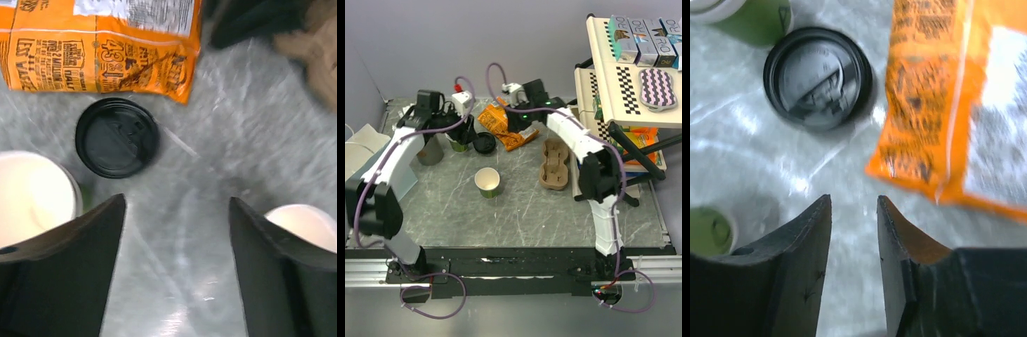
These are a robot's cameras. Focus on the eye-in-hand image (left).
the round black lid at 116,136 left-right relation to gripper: left
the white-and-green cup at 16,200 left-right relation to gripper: left
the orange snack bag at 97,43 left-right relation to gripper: left
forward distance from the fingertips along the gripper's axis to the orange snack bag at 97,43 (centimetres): 23.6
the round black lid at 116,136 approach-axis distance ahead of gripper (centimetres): 15.4
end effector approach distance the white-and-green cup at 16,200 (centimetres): 3.5
